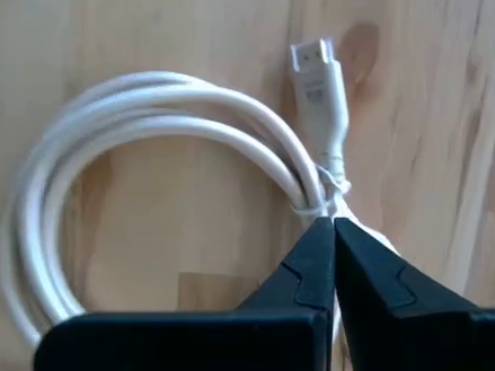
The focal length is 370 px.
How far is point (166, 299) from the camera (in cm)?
16.5
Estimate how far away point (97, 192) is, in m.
0.16
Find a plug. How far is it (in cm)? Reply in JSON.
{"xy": [321, 104], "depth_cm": 14.7}
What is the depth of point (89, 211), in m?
0.16
